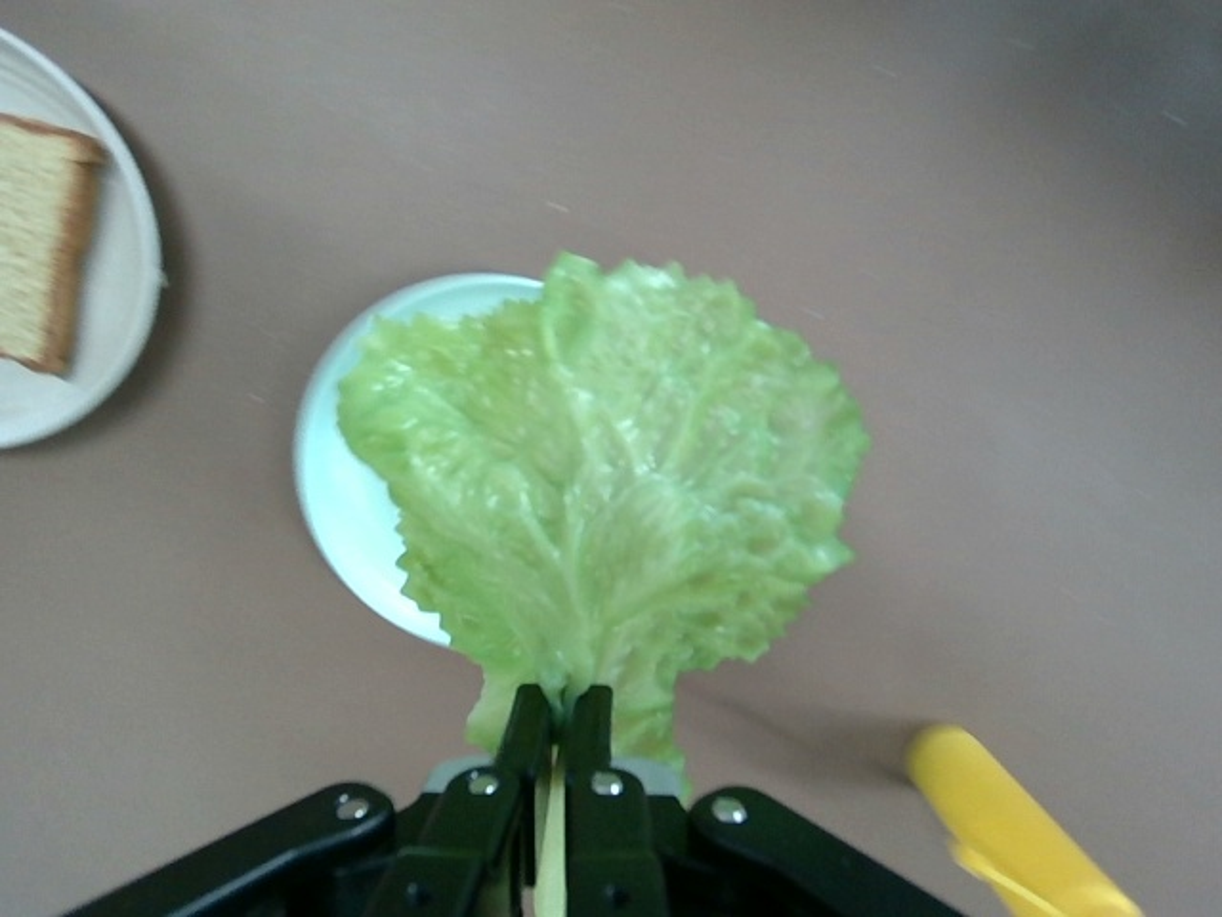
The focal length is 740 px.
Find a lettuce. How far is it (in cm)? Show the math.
Pixel: (617, 459)
Edges: (405, 593), (858, 414)
Span in pixels = √((858 - 405)² + (593 - 414)²) = 487 px
Real span ≈ 10.4 cm
Depth = focal length · real span / span in pixels = 740 · 10.4 / 487 = 15.8 cm
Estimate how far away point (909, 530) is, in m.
0.436
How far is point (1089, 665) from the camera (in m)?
0.465
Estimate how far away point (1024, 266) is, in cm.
40.9
